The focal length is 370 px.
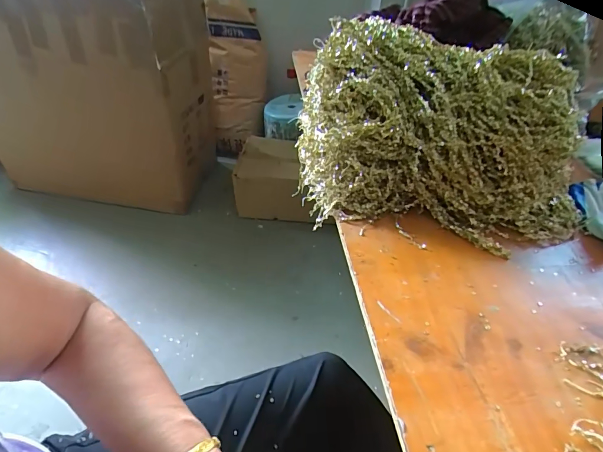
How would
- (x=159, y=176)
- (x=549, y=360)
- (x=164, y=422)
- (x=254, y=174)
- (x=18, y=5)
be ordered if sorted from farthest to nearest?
(x=254, y=174) > (x=159, y=176) > (x=18, y=5) > (x=549, y=360) > (x=164, y=422)

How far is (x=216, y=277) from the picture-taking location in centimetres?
116.6

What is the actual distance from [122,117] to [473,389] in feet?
3.636

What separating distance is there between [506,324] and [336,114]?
0.363 m

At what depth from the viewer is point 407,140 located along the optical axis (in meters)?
0.504

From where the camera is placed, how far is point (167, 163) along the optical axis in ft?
4.062

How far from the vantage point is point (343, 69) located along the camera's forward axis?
526mm

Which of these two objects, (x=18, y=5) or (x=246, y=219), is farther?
(x=246, y=219)

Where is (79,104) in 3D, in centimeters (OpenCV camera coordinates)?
(-63.3, -34.7, 105.0)

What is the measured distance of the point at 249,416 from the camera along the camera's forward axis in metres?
0.445

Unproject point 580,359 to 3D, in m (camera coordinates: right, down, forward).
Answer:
(0.295, 0.141, 0.390)

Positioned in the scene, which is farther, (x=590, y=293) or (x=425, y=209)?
(x=425, y=209)

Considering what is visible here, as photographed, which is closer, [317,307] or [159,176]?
[317,307]

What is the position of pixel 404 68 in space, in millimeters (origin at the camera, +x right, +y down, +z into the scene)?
(137, -209, 489)

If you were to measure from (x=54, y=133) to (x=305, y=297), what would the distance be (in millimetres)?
924

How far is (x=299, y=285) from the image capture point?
1.171 metres

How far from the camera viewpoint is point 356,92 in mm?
526

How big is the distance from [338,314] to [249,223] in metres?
0.536

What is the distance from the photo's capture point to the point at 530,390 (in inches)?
14.23

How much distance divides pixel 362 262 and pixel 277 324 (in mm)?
655

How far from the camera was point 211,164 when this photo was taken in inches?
53.54

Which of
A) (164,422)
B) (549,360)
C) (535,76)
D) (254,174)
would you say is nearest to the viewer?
(164,422)

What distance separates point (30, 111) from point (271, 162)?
76.7 cm
